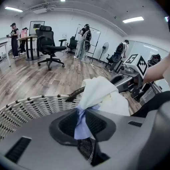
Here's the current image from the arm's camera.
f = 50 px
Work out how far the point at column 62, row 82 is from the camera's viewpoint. roughly 2.4 ft
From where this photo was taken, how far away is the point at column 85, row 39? roughly 5.2 ft
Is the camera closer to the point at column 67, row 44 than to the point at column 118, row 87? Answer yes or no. no
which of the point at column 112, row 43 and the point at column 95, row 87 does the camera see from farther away the point at column 112, row 43
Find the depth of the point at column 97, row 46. roughly 9.8 ft
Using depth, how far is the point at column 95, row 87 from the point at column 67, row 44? roughly 11.7 ft
